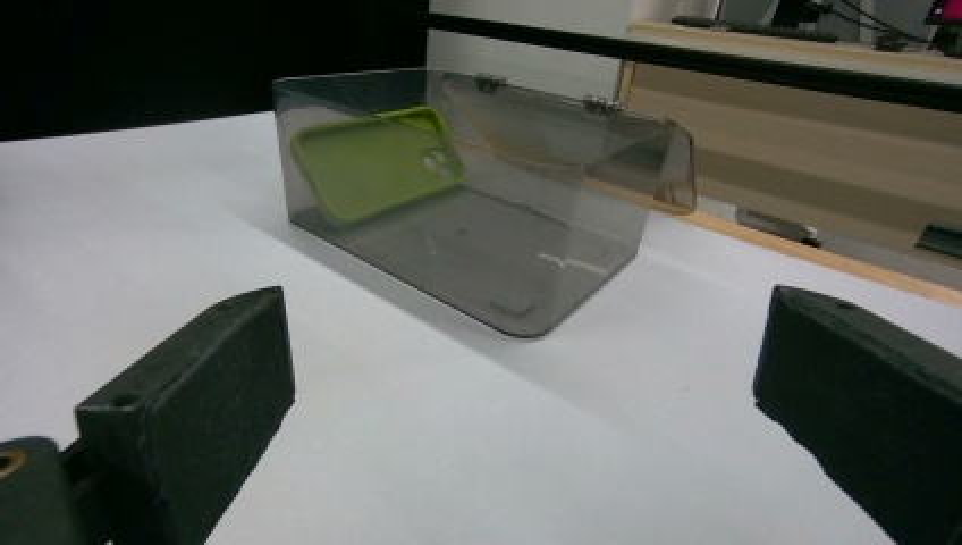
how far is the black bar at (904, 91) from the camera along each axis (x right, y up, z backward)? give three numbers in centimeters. 73.9, 31.5, -85.0
